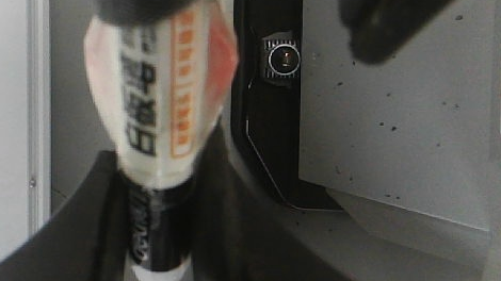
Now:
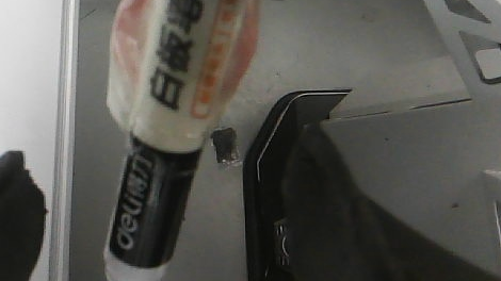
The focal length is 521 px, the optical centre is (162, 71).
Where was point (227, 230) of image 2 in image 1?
hidden
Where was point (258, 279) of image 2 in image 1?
[242, 91]
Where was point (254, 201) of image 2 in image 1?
[244, 18]
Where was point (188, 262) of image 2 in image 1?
hidden
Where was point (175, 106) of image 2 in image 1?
moved
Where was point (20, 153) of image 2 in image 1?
on the gripper
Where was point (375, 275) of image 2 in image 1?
on the gripper
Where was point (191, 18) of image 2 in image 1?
moved
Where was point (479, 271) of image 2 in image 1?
on the gripper
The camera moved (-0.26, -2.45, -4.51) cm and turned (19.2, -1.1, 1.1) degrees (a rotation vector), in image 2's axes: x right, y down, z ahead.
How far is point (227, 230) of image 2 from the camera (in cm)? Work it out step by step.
In image 1: hidden, so can't triangulate
Depth ≈ 105.5 cm
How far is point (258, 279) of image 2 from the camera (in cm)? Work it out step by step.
In image 1: (242, 91)
Lens distortion: small
With the camera's turn undone = (242, 91) rotated by (-19.2, 1.1, -1.1) degrees = (261, 274)
Parallax in y = 274 - 279 = -5 px, too small to triangulate
Depth ≈ 94.5 cm
